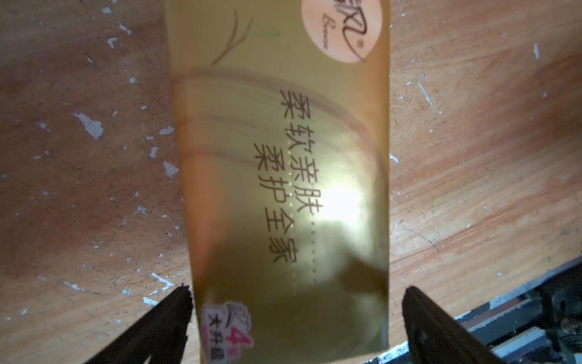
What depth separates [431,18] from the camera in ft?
0.497

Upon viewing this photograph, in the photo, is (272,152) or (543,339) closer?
(272,152)

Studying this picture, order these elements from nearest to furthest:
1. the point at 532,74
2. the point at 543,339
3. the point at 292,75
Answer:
the point at 292,75 → the point at 532,74 → the point at 543,339

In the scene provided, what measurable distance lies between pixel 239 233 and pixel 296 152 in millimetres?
33

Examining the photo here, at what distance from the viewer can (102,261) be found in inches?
5.55

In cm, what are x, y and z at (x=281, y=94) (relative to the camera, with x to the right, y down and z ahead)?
(-0.3, -2.8, 7.1)

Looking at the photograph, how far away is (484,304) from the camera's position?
0.189 m

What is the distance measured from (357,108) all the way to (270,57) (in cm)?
3.4

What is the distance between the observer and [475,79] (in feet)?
0.532

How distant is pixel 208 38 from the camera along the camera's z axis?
2.68 inches

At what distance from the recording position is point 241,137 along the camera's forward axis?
0.233 feet

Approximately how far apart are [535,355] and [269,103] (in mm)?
330

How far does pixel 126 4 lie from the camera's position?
0.125 m

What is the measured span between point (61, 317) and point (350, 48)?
0.222 m

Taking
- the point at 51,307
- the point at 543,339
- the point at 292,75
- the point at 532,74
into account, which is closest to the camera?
the point at 292,75

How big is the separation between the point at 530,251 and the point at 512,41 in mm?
169

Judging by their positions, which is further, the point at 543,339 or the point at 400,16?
the point at 543,339

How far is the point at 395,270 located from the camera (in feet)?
0.564

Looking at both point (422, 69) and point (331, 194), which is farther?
point (422, 69)

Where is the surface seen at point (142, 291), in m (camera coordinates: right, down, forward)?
(-0.100, 0.069, 0.147)

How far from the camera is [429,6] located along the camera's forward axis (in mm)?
150

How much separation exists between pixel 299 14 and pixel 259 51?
0.018m

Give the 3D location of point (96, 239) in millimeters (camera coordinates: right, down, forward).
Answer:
(-125, 34, 139)
